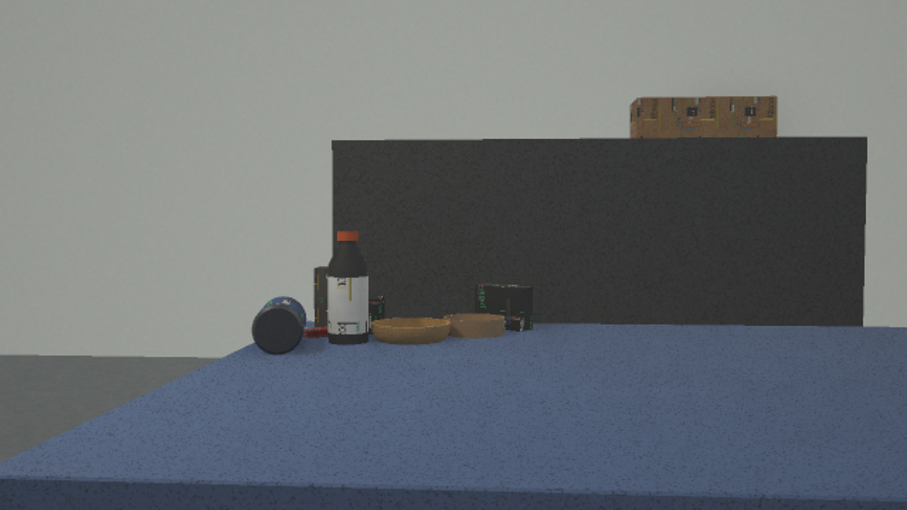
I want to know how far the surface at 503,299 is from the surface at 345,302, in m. Approx. 0.28 meters.
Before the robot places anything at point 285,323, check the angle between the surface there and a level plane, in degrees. Approx. 90 deg.
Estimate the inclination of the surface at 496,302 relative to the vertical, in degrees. Approx. 0 deg.
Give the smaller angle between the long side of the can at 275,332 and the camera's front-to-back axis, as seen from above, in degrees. Approx. 9 deg.
